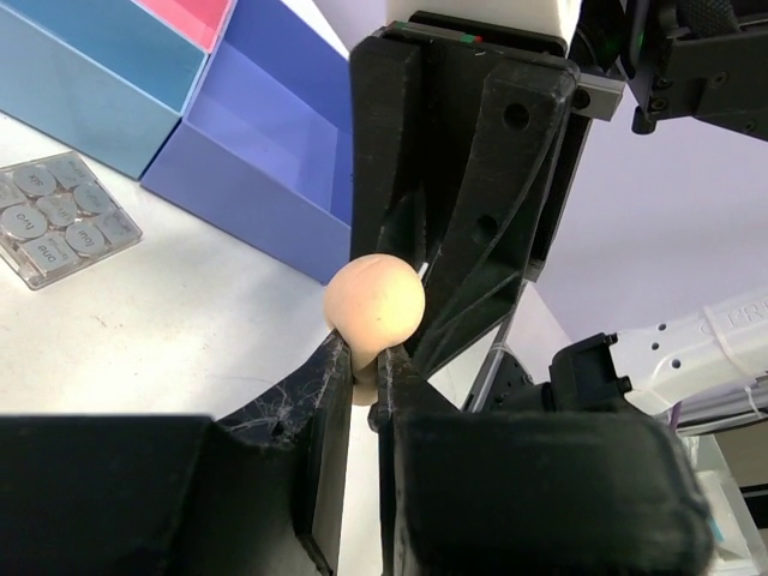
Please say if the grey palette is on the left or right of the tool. Left.
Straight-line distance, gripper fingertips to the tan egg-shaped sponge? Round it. 2 cm.
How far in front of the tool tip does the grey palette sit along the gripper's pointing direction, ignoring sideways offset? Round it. 11 cm.
